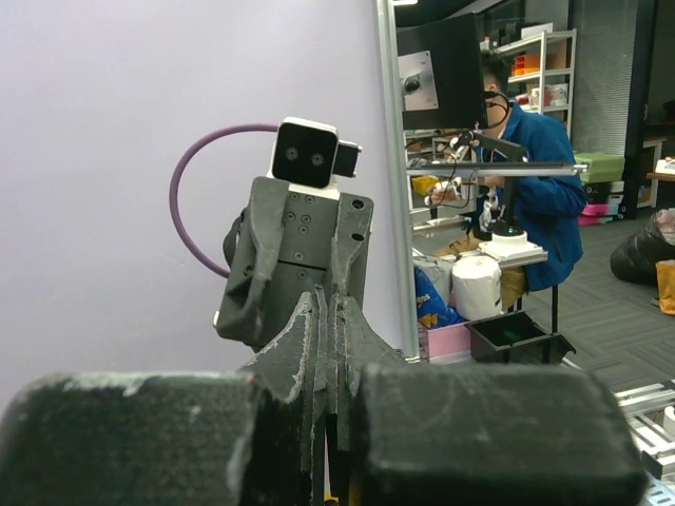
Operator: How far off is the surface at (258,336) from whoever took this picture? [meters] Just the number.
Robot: 0.228
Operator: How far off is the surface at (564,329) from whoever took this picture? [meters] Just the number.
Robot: 2.420
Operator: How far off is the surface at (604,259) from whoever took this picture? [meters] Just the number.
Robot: 3.373
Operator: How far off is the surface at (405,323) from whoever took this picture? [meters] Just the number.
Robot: 0.874
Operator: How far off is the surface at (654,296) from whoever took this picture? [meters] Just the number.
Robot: 2.672
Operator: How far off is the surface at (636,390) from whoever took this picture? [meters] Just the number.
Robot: 0.694
